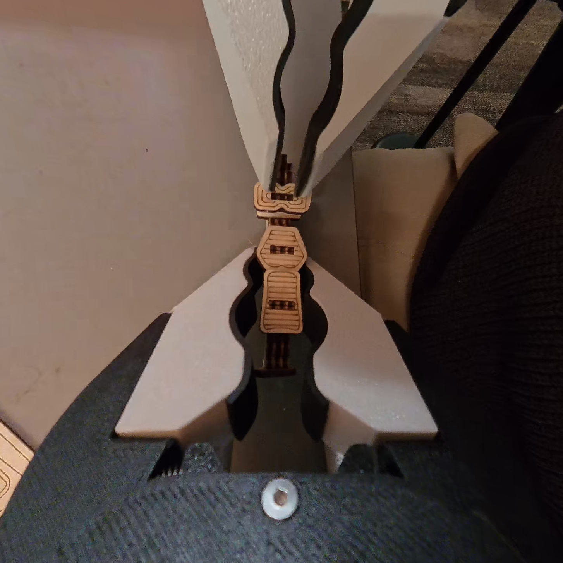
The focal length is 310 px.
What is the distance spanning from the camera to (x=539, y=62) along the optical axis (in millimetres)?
283

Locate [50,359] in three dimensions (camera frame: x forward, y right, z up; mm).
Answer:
(140, -102, -35)

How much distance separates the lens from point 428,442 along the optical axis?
0.062 meters

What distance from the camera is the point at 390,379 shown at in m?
0.075

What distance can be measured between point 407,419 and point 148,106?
19.6cm

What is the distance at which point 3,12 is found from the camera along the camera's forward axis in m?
0.184

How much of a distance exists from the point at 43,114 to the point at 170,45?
81 millimetres

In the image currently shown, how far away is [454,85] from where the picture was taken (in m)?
1.160

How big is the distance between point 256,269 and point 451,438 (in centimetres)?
8.7

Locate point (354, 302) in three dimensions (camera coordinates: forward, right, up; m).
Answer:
(0.101, 0.024, -0.007)

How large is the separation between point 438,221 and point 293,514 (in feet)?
0.726

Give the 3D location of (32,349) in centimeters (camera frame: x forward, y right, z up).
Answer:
(14.0, -11.0, -3.1)

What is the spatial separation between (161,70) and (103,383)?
184mm

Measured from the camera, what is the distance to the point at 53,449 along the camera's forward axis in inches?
2.39

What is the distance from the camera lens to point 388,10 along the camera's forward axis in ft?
0.253

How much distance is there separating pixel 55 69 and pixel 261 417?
0.217 meters

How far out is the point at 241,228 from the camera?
163 mm

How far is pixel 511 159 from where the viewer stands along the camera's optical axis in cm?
21.4
